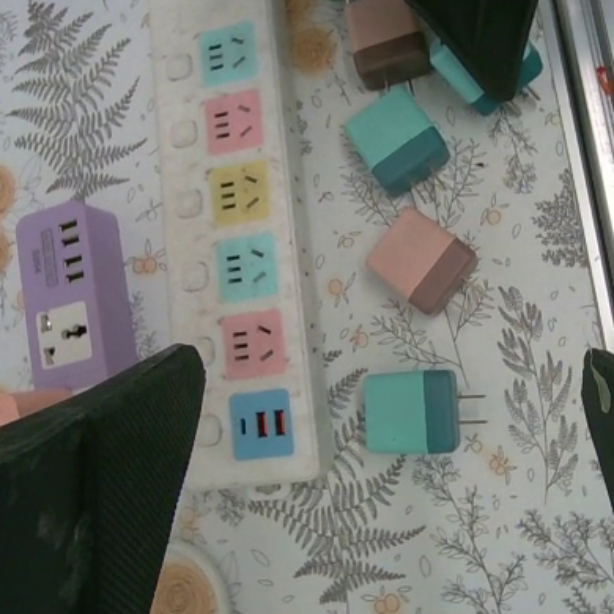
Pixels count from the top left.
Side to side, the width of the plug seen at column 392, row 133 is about 1.6 inches.
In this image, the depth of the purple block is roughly 13.9 inches.
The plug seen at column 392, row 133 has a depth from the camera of 13.0 inches.
